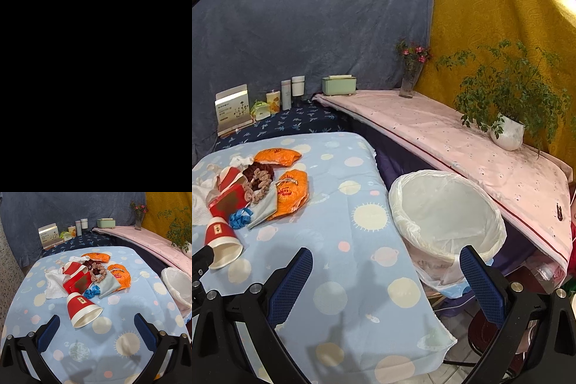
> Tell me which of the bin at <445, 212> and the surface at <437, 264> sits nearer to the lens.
The surface at <437, 264> is in front.
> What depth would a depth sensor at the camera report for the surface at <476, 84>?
0.554 metres, roughly.
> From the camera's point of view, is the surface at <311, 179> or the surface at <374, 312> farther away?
It would be the surface at <311, 179>.
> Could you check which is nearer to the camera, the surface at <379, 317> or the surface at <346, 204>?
The closer one is the surface at <379, 317>.
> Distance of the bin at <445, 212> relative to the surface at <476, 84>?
Looks like 0.518 metres.
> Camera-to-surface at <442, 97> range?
Its depth is about 1.104 metres.
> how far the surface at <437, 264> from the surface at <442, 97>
About 1.183 metres apart.
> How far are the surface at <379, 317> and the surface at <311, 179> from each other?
That's roughly 0.317 metres.
